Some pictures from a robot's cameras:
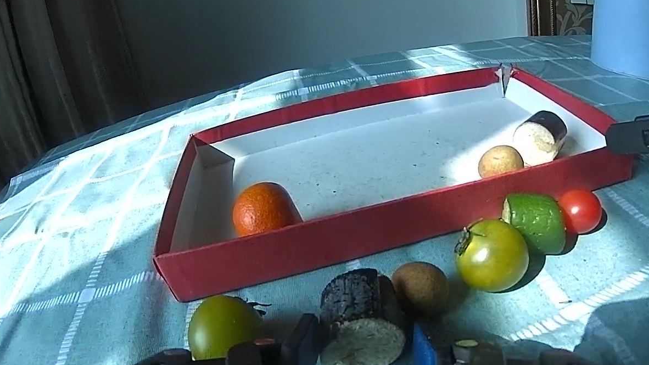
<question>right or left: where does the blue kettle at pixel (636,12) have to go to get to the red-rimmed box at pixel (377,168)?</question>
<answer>left</answer>
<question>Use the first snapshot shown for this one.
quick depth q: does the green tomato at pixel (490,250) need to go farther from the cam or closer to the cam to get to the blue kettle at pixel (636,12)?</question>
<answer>farther</answer>
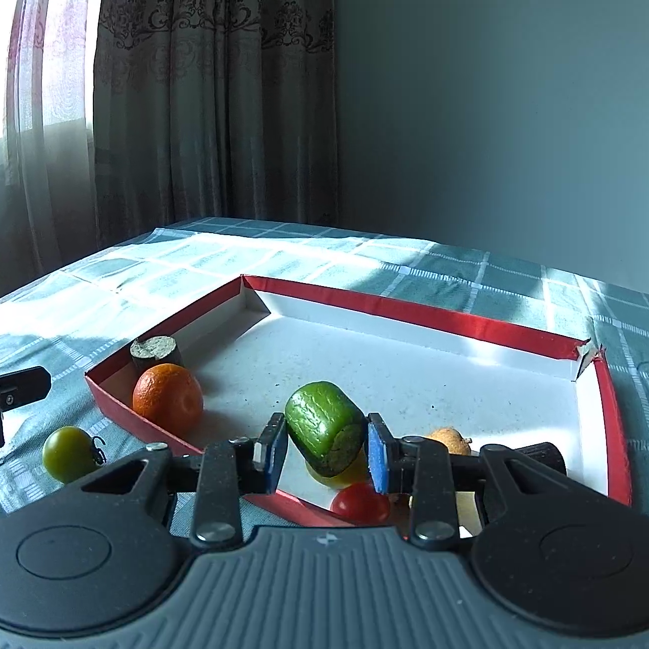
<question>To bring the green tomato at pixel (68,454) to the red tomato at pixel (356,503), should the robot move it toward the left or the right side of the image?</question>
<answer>right</answer>
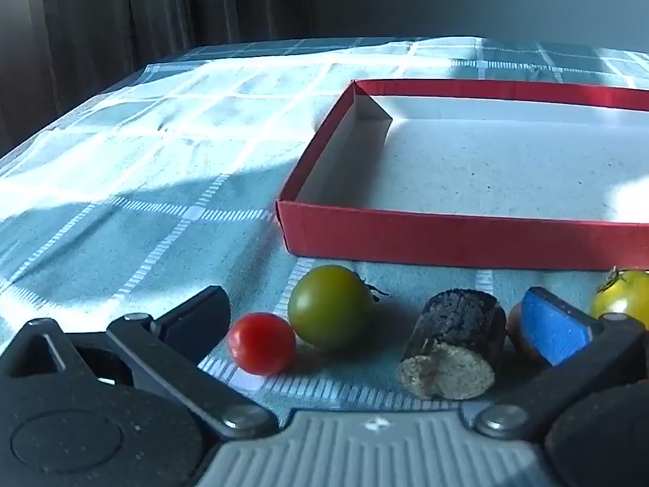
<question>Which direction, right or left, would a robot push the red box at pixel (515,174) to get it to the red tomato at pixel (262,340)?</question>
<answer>left</answer>
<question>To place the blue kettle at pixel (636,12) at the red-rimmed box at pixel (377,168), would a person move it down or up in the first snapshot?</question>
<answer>down</answer>
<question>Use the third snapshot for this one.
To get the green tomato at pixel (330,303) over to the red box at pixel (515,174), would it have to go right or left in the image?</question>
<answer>right</answer>
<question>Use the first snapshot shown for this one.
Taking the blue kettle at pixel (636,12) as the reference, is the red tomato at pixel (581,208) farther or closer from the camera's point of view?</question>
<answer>closer</answer>
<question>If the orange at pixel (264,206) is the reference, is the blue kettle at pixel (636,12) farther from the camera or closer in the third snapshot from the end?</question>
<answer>farther</answer>
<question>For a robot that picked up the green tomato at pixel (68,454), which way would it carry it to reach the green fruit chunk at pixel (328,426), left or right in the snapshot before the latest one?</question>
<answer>right</answer>
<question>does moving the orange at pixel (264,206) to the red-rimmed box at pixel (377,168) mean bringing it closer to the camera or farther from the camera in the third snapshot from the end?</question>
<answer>farther</answer>
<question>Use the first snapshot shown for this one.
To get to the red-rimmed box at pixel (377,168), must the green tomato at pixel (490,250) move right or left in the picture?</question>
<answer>left</answer>
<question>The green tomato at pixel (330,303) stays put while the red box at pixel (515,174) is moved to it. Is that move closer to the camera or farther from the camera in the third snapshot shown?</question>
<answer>closer</answer>
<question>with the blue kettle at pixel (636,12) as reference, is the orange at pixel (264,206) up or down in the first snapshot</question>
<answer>down</answer>
